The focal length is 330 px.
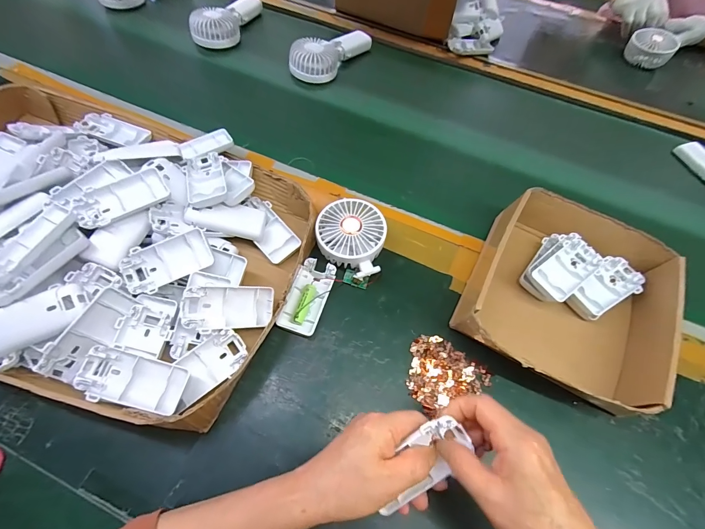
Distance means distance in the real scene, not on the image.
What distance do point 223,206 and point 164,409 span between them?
0.232 m

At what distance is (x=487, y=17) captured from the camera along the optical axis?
2.337 feet

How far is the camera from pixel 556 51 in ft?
2.846

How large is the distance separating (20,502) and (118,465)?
982 mm

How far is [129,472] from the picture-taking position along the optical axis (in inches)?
12.39

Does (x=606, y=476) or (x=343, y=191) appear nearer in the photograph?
(x=606, y=476)

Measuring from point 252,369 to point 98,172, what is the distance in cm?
29.4

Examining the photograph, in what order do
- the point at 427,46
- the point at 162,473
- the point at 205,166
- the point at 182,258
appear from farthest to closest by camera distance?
1. the point at 427,46
2. the point at 205,166
3. the point at 182,258
4. the point at 162,473

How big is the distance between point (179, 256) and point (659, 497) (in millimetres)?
549

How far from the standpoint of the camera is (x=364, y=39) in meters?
0.655

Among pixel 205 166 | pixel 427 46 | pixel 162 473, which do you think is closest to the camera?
pixel 162 473

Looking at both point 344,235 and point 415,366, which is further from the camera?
point 344,235

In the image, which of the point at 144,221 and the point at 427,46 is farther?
the point at 427,46

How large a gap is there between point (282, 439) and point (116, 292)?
0.226 metres

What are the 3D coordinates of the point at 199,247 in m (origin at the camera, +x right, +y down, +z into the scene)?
(-0.172, -0.019, 0.375)

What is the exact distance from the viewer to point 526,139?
62.4cm

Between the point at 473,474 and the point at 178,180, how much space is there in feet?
1.432

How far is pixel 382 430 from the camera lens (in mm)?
264

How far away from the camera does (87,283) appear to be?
35.4 centimetres

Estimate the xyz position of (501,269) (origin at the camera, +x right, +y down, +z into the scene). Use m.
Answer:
(0.193, 0.006, 0.436)

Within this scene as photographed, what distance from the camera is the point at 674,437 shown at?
351mm

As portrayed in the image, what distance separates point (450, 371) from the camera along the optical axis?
1.231 feet

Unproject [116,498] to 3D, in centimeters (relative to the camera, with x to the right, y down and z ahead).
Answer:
(-21.8, 21.6, 30.9)
